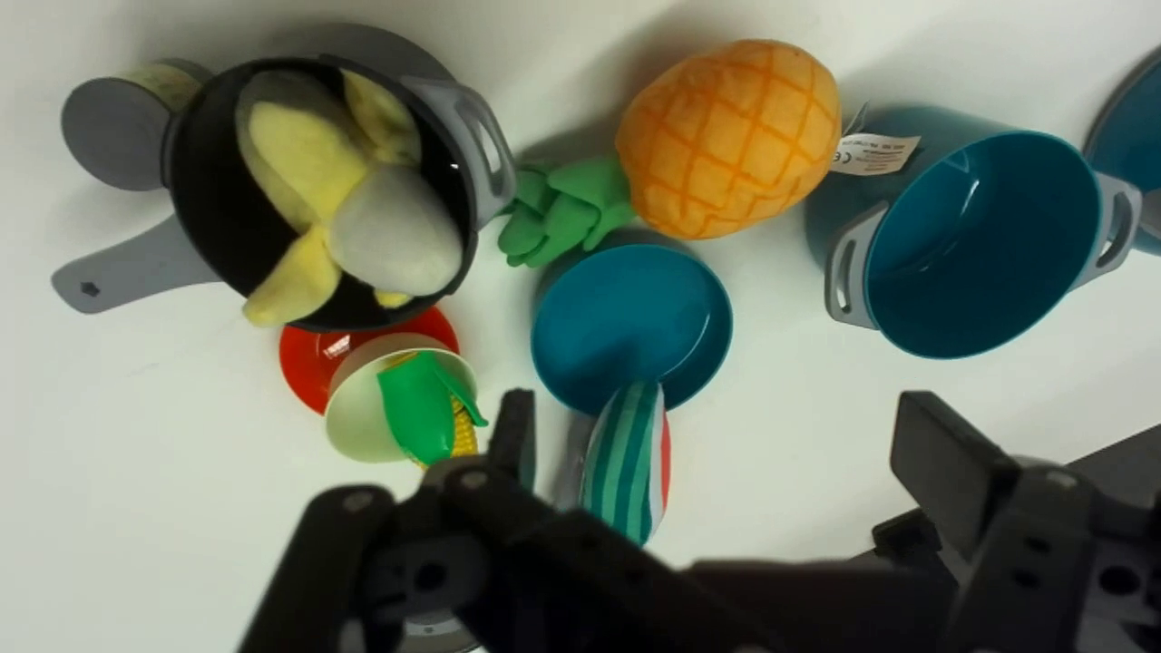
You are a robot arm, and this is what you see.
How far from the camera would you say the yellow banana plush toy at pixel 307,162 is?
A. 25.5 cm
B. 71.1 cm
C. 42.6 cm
A.

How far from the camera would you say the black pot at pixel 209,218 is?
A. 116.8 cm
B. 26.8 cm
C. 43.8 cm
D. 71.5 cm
B.

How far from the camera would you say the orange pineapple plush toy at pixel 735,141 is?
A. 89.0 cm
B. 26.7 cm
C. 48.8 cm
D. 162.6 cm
B.

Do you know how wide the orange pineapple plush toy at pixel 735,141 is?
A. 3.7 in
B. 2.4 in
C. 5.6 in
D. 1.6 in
A.

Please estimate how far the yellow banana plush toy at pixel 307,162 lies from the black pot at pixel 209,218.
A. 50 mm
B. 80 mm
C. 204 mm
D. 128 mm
A.

